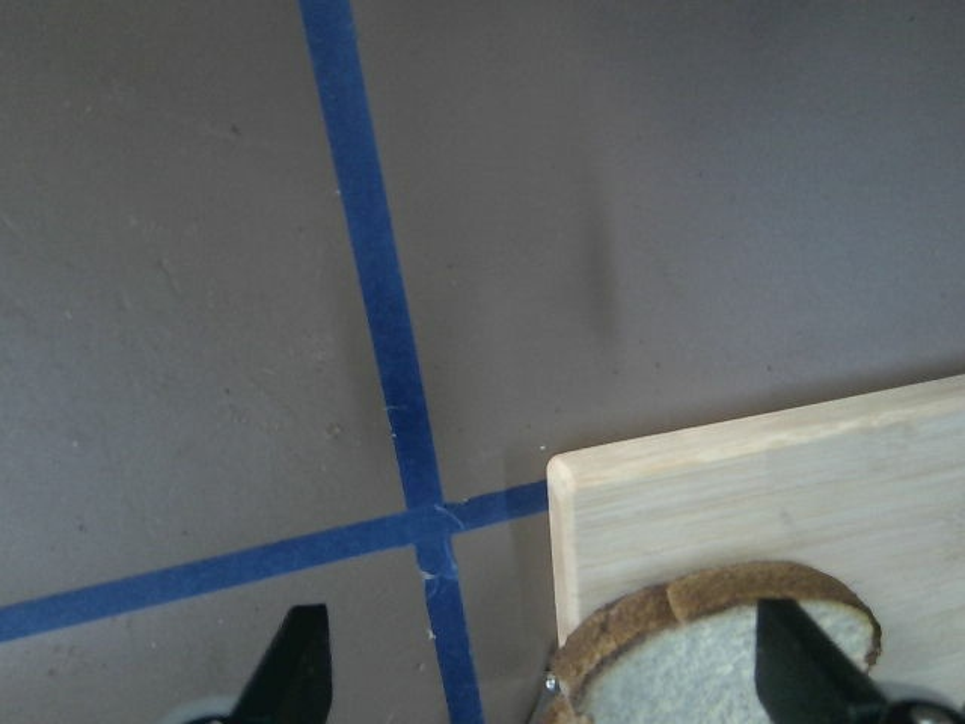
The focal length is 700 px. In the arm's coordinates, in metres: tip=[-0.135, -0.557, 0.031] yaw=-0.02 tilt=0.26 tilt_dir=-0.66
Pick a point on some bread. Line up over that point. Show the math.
Bread: at (665, 655)
Going straight down, the gripper lands at: (502, 540)
Offset right in the image ≈ 0.036 m
Offset up in the image ≈ -0.023 m
Image right, in the arm's axes = (cos(yaw), sin(yaw)) = (cos(-0.02), sin(-0.02)) = (1.000, -0.020)
Image up, in the arm's axes = (-sin(yaw), cos(yaw)) = (0.020, 1.000)
Move = offset right × image right + offset up × image up = 0.036 × (1.000, -0.020) + (-0.023) × (0.020, 1.000) = (0.036, -0.024) m
Target = tip + move = (-0.135, -0.557) + (0.036, -0.024) = (-0.099, -0.581) m
Length of the move = √(0.036² + (-0.024)²) = 0.043 m
Lined up before moving (within 0.02 m)? 0.043 ≥ 0.02, so no
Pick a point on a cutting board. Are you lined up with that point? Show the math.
Cutting board: at (846, 489)
Going straight down, the gripper lands at: (502, 540)
Offset right in the image ≈ 0.094 m
Offset up in the image ≈ 0.012 m
Image right, in the arm's axes = (cos(yaw), sin(yaw)) = (cos(-0.02), sin(-0.02)) = (1.000, -0.020)
Image up, in the arm's axes = (-sin(yaw), cos(yaw)) = (0.020, 1.000)
Move = offset right × image right + offset up × image up = 0.094 × (1.000, -0.020) + 0.012 × (0.020, 1.000) = (0.094, 0.010) m
Target = tip + move = (-0.135, -0.557) + (0.094, 0.010) = (-0.041, -0.547) m
Length of the move = √(0.094² + 0.010²) = 0.095 m
Lined up (within 0.02 m)? 0.095 ≥ 0.02, so no
